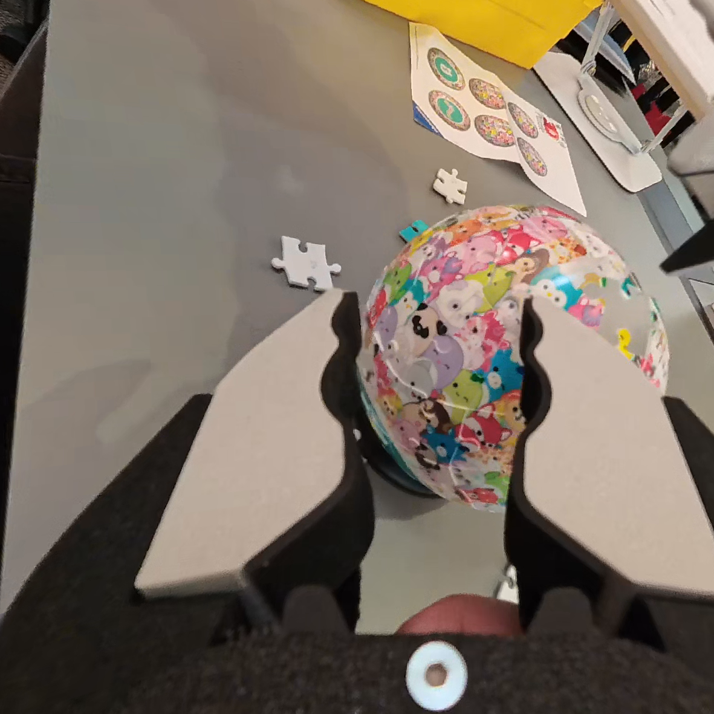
Prompt: How much depth separates the surface at (329, 298) from the grey table at (188, 72)? Give it in cm. Answer in a sentence.
Response: With the surface at (329, 298) set to zero depth, the grey table at (188, 72) sits at 16.9 centimeters.

Prompt: How much depth separates the surface at (231, 533) from the printed instruction sheet at (490, 116)? Give it in cm. Answer in a sentence.
Response: With the surface at (231, 533) set to zero depth, the printed instruction sheet at (490, 116) sits at 37.0 centimeters.

Prompt: How much depth separates the surface at (283, 462) from the surface at (348, 283)? Give it in cm. Answer in a sentence.
Response: With the surface at (283, 462) set to zero depth, the surface at (348, 283) sits at 19.6 centimeters.

